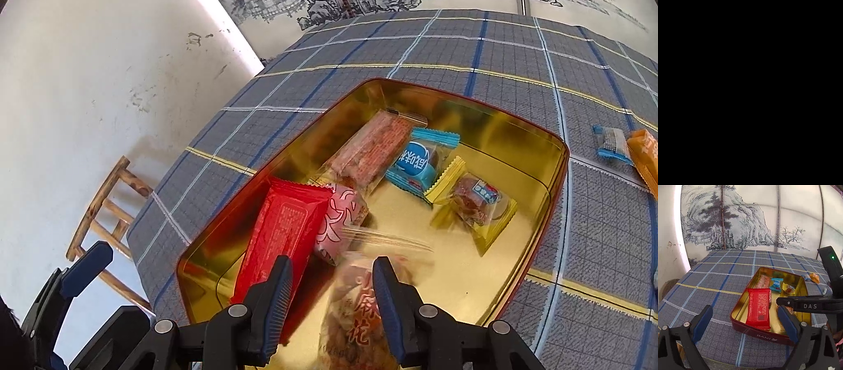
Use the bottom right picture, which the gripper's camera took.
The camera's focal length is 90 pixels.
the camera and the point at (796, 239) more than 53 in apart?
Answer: no
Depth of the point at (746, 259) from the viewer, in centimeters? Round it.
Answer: It's roughly 53 cm from the lens.
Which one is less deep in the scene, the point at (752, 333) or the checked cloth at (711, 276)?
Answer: The closer one is the point at (752, 333).
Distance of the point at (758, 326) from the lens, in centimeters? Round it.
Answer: Roughly 18 cm.
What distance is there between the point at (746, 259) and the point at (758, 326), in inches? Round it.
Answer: About 17 in apart.
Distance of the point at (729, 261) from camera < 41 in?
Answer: yes
